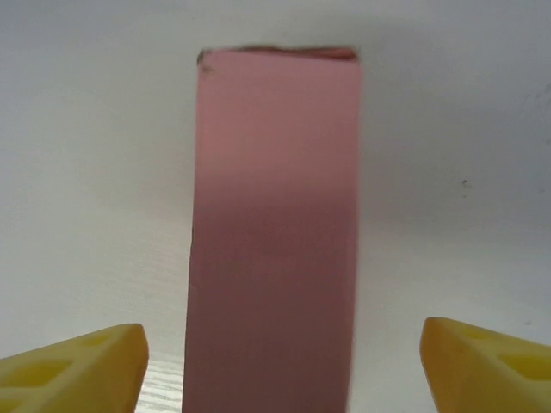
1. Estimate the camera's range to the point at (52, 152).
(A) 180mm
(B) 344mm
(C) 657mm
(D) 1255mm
A
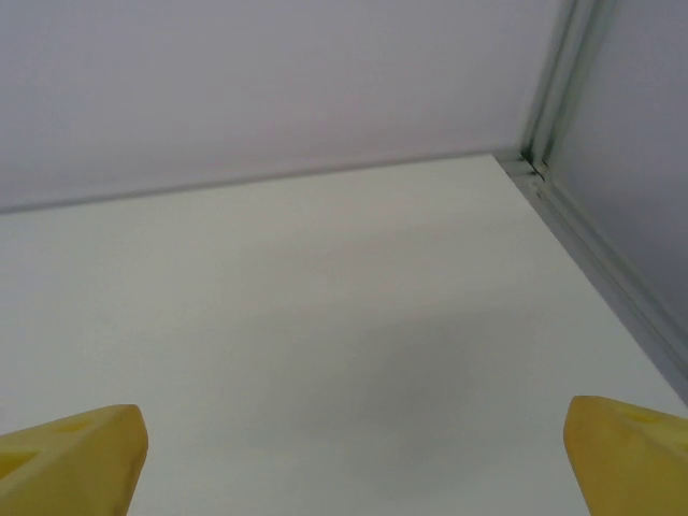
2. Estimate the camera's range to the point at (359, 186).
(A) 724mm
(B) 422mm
B
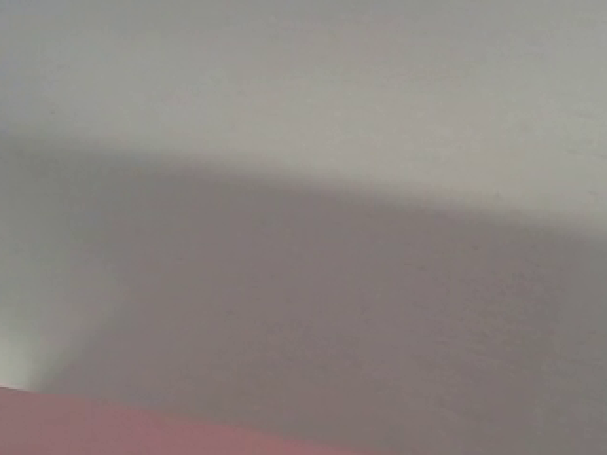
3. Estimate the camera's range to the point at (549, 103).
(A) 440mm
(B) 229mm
B
